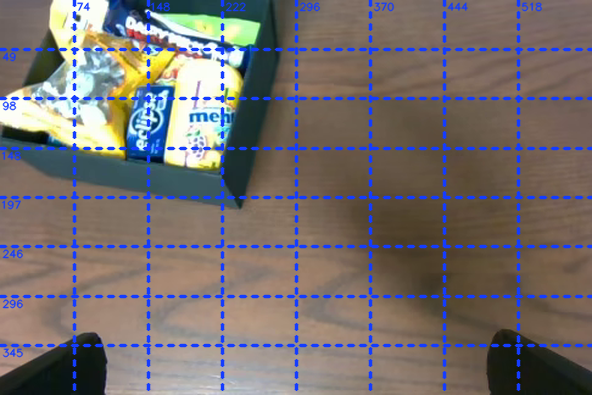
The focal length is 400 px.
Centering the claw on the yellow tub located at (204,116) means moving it 0.075 meters to the left and 0.011 meters up.
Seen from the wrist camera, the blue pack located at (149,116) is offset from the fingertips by 0.126 meters to the left.
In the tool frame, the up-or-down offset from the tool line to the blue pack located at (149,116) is 0.009 meters up.
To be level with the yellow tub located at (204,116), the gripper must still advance 0.264 meters.
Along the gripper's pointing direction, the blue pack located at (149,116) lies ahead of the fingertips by 0.277 meters.
